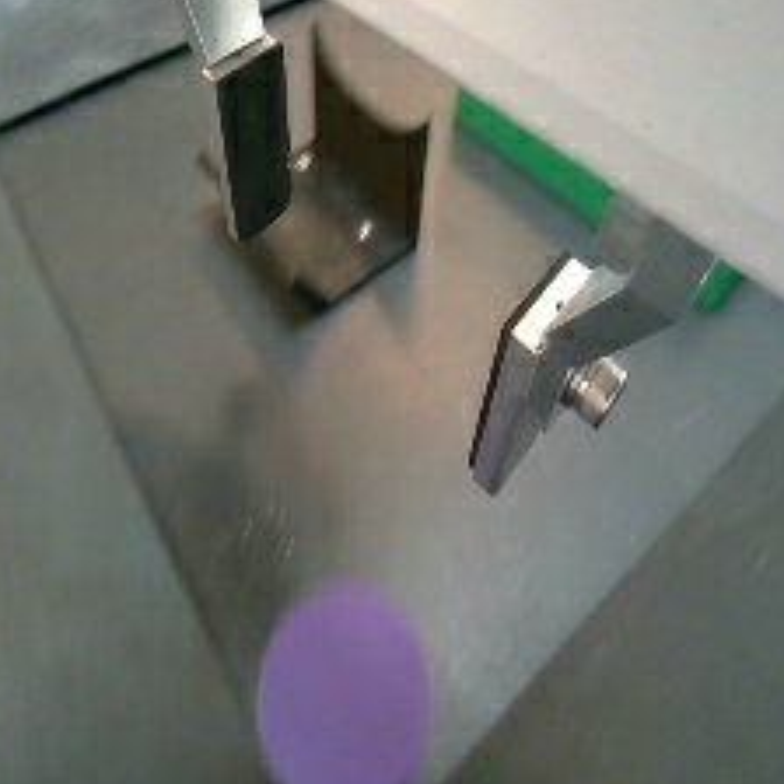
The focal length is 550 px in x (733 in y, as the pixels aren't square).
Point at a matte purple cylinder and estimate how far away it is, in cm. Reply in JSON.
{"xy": [344, 691], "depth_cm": 15.7}
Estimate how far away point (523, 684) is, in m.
0.254
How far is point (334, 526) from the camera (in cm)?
29.2
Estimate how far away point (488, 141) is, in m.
0.443
